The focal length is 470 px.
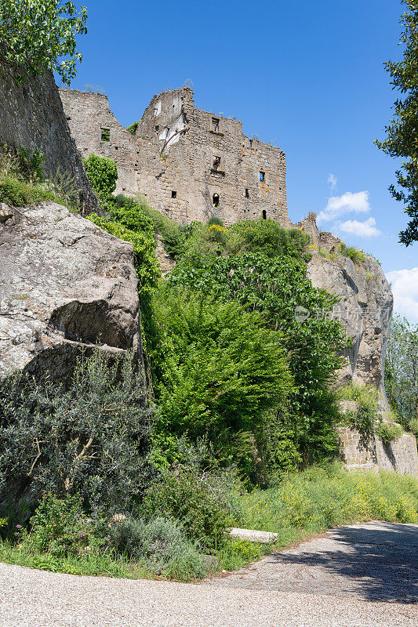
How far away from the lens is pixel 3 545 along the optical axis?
225 inches

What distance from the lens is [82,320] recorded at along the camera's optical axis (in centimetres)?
733

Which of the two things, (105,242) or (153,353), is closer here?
(105,242)

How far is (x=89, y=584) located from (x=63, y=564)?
72 cm

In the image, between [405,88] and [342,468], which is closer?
[405,88]

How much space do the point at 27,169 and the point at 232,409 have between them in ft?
23.3

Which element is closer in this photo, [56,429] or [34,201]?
[56,429]

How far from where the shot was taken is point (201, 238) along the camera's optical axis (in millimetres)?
21578

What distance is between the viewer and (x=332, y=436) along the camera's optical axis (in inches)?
686

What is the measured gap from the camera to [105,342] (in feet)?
26.0

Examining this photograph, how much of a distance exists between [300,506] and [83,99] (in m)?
23.4

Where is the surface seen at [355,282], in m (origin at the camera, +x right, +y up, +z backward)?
(8.17, 1.73, -25.91)

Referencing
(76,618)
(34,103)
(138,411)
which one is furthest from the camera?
(34,103)

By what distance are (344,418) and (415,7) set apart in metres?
14.7

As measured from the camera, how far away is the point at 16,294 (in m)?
6.70

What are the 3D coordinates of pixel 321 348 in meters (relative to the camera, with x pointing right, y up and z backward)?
(3.87, -1.20, -15.94)

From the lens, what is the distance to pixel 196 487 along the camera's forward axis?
8.01 metres

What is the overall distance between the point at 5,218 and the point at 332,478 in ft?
44.3

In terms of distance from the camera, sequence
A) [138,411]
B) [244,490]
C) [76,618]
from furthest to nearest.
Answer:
[244,490], [138,411], [76,618]

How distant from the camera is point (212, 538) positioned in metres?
7.87

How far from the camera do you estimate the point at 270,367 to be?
40.3 feet

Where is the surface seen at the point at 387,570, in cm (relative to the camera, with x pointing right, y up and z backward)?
(278, -399, -723)

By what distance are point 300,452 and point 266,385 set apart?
248 inches
